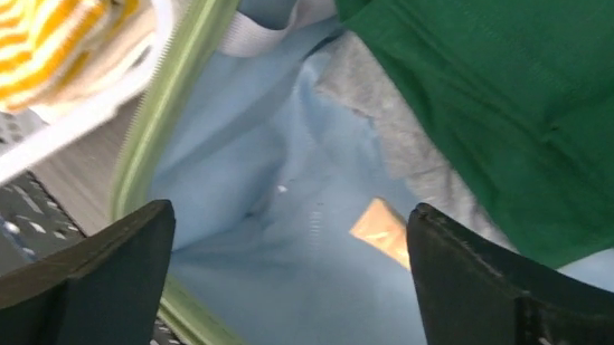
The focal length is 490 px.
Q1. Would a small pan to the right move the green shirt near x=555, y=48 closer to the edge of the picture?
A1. no

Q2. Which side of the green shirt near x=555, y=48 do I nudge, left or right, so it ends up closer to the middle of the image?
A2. right

